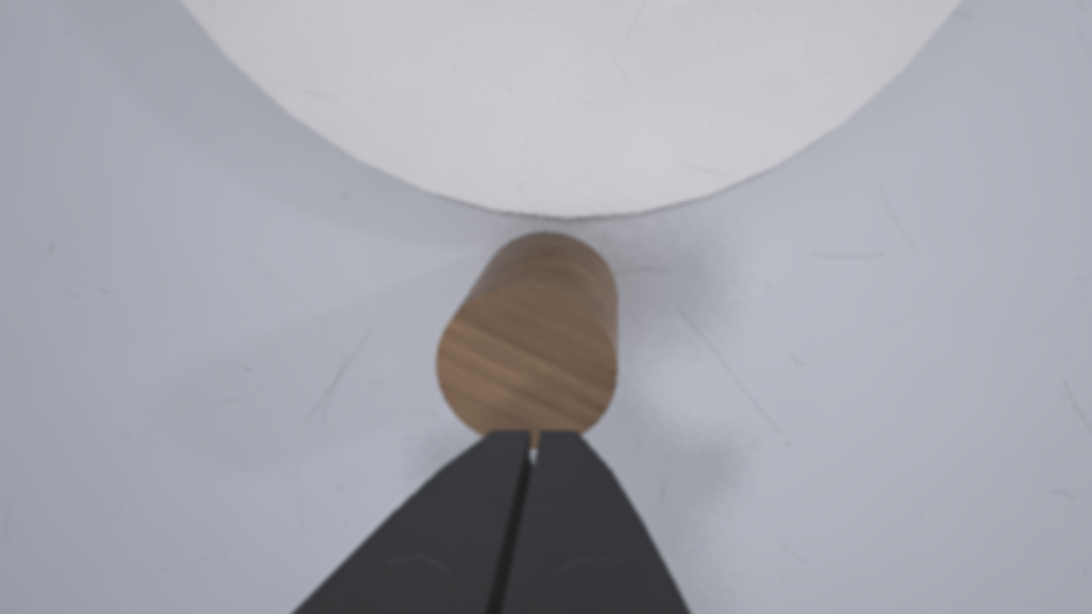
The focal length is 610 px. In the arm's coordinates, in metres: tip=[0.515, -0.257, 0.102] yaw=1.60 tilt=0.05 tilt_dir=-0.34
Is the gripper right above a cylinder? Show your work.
Cylinder: at (533, 340)
Where the gripper would land: (568, 312)
Error right in the picture ≈ -0.008 m
Error up in the picture ≈ -0.008 m
Picture right, in the arm's axes = (cos(yaw), sin(yaw)) = (cos(1.60), sin(1.60)) = (-0.029, 1.000)
Picture up, in the arm's axes = (-sin(yaw), cos(yaw)) = (-1.000, -0.029)
Move = error right * picture right + error up * picture up = -0.008 * (-0.029, 1.000) + (-0.008) * (-1.000, -0.029) = (0.008, -0.008) m
Target = tip + move = (0.515, -0.257) + (0.008, -0.008) = (0.523, -0.265) m
Distance to move = sqrt(0.008^2 + (-0.008)^2) = 0.011 m
Lined up (within 0.02 m)? 0.011 < 0.02, so yes
